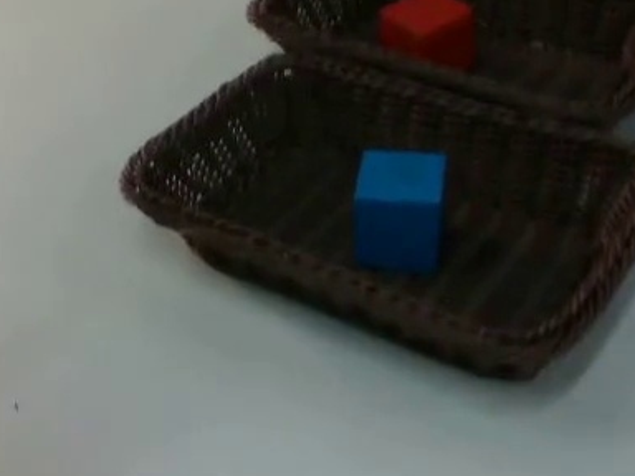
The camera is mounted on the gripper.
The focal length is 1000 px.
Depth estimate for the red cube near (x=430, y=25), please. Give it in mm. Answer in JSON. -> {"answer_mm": 698}
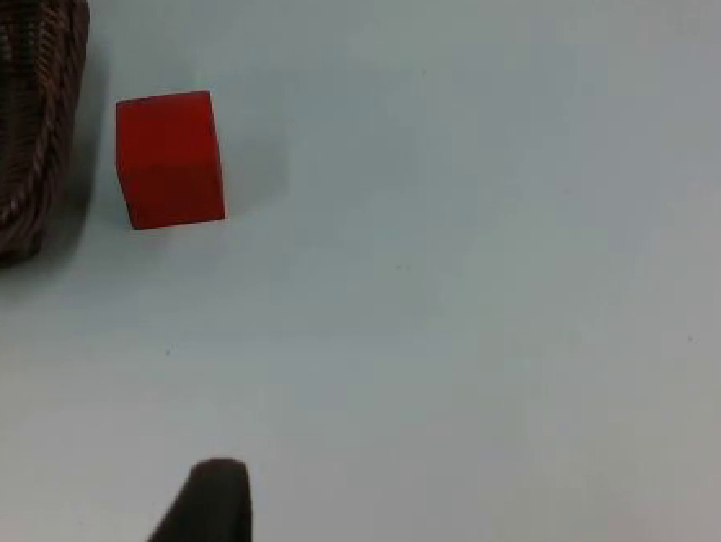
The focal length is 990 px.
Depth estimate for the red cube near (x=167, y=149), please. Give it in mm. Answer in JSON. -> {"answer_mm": 484}
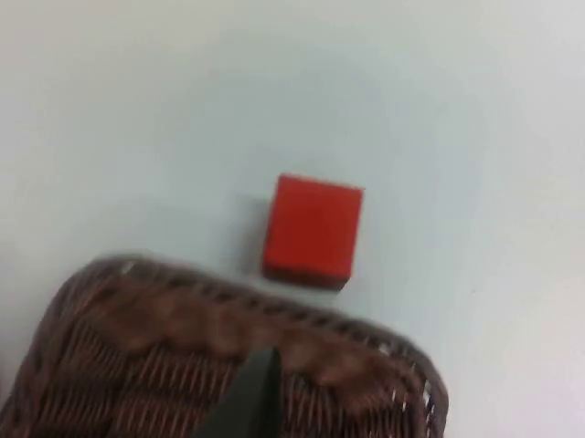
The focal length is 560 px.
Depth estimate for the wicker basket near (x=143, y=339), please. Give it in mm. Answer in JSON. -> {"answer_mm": 279}
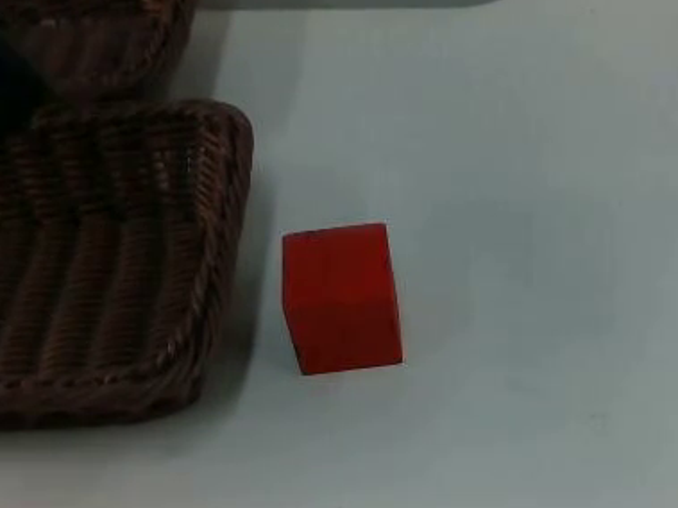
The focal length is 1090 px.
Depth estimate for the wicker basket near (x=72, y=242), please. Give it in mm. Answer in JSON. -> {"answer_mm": 568}
